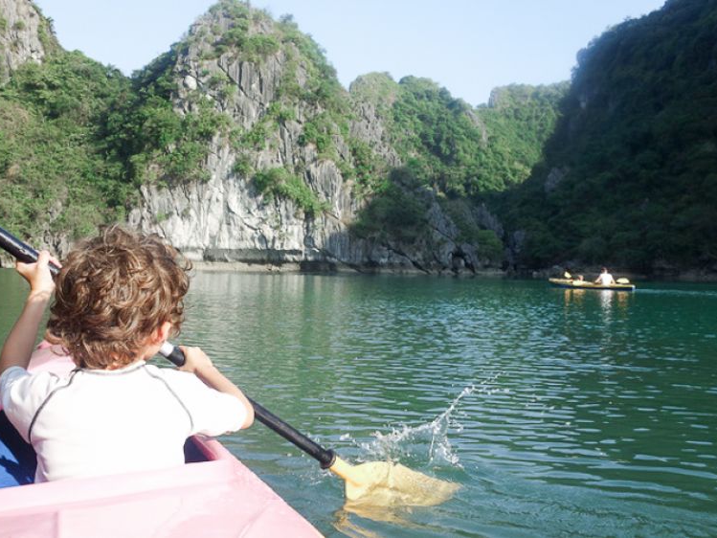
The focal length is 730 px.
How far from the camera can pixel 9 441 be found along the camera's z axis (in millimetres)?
3223

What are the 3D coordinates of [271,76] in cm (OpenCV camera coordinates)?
(-789, -1749, 6651)

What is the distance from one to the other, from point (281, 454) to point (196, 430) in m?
4.10

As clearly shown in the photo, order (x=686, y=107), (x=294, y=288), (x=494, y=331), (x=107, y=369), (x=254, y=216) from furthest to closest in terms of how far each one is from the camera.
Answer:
1. (x=686, y=107)
2. (x=254, y=216)
3. (x=294, y=288)
4. (x=494, y=331)
5. (x=107, y=369)

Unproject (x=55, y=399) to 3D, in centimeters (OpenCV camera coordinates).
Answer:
(-84, 36, 204)

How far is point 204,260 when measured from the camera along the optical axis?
5955 centimetres

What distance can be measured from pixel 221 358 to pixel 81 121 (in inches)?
2448

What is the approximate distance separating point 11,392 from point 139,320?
0.47m

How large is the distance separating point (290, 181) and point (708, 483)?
58318 mm

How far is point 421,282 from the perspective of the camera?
46389 millimetres

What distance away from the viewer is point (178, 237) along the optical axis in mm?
58501

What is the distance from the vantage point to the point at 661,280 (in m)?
57.3

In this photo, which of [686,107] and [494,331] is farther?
[686,107]

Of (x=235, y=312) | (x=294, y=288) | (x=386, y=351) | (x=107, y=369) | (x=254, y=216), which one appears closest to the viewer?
(x=107, y=369)

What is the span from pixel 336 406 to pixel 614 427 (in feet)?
9.82

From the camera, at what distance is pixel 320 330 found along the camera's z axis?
1573 cm

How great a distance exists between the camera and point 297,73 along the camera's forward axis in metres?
68.9

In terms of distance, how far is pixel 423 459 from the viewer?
626 centimetres

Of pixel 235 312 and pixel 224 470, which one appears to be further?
pixel 235 312

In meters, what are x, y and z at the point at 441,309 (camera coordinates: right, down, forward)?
(2.57, 1.26, 22.54)

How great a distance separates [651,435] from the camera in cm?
710

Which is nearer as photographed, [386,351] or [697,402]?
[697,402]

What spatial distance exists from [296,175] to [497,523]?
6086 centimetres
